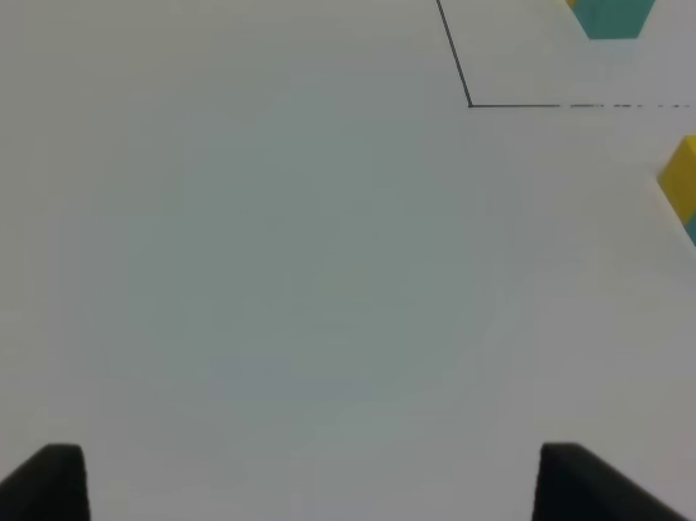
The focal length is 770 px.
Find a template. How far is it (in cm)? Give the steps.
Location: (610, 1)
Edges: (570, 6), (652, 6)
Size in pixels = 652 − 570 = 82 px
Real size ≈ 5.5 cm
Distance = focal length × real size ÷ size in pixels = 770 × 5.5 ÷ 82 = 51.6 cm
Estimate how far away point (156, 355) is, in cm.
34.4
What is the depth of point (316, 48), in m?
0.49
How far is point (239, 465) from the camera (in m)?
0.31
